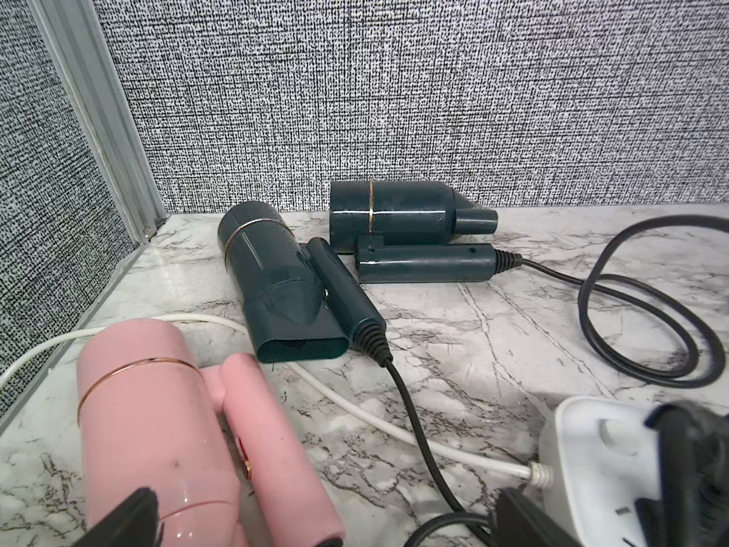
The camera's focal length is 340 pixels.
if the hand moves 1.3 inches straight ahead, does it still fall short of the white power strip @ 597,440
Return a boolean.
true
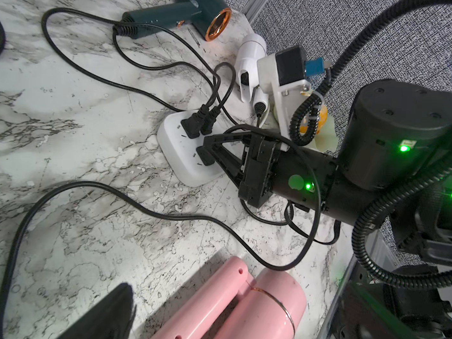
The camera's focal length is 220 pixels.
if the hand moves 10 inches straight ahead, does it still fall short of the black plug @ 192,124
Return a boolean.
false
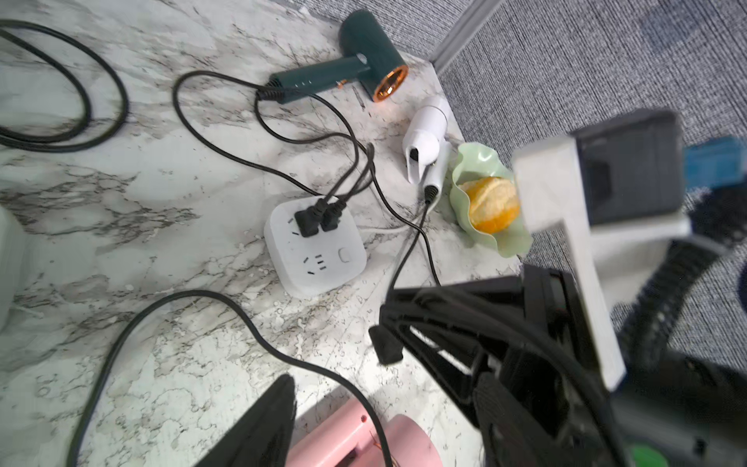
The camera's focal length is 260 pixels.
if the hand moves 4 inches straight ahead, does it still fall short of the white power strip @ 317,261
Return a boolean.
true
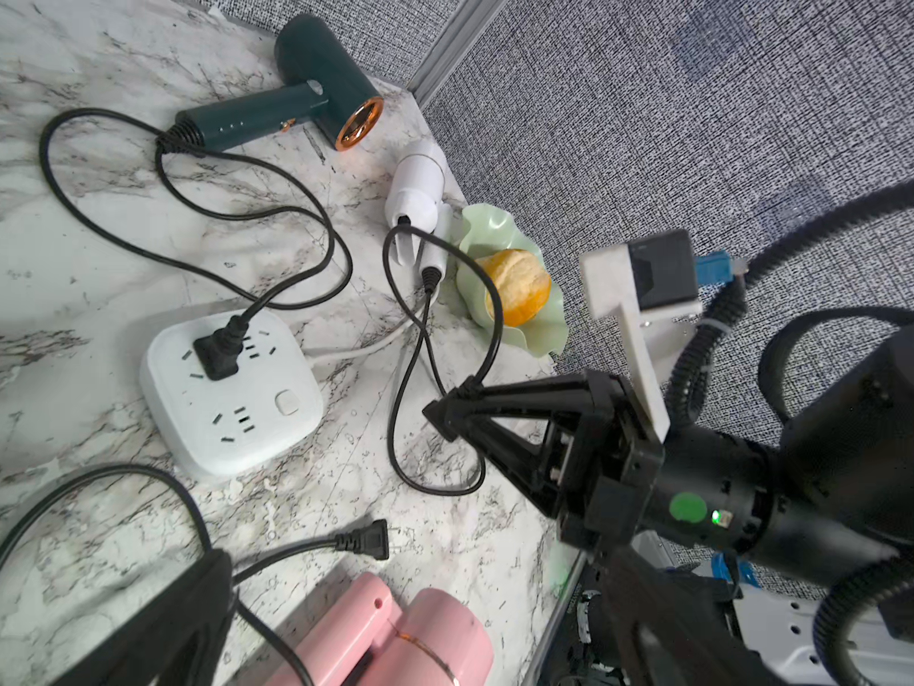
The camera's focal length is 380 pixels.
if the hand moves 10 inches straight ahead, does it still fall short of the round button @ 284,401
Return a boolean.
false
